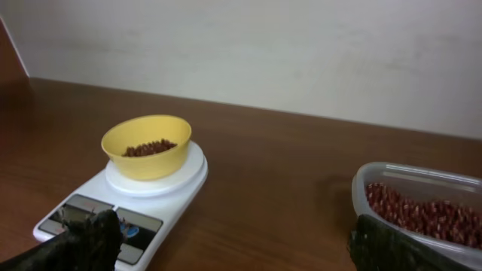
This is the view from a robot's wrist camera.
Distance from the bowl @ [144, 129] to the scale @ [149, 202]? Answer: Estimated: 130 millimeters.
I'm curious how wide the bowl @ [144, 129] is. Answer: About 110 millimeters.
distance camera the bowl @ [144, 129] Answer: Roughly 390 millimeters.
